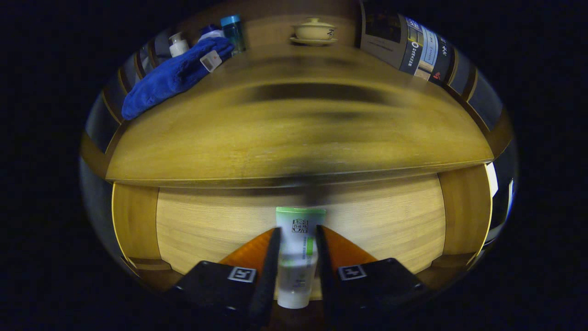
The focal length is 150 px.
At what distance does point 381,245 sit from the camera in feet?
0.49

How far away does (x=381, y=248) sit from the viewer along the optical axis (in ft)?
0.48

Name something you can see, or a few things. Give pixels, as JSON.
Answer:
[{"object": "wooden countertop", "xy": [298, 133]}, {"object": "white pump bottle", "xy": [178, 45]}, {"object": "saucer", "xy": [313, 42]}, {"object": "blue towel", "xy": [172, 76]}, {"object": "blue-capped bottle", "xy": [233, 32]}, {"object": "open drawer", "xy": [206, 220]}]
